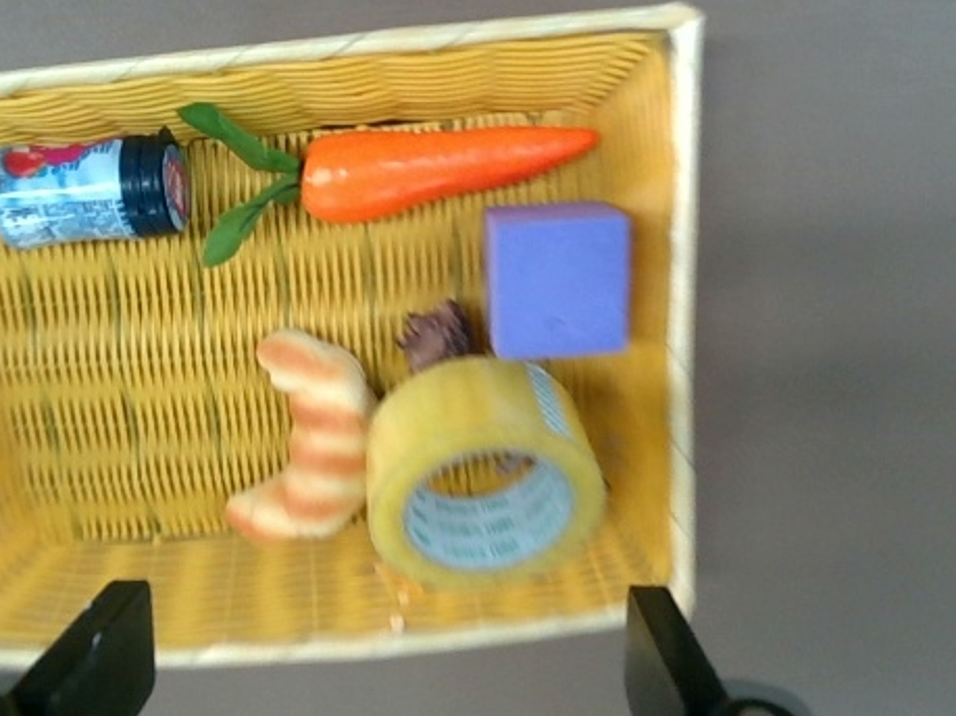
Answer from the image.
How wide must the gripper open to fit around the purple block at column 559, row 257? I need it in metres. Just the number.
0.06
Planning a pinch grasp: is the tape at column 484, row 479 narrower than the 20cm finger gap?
Yes.
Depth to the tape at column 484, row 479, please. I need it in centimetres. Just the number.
44
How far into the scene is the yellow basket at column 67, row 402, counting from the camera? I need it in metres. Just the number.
0.43
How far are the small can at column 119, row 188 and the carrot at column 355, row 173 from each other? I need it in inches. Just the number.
4
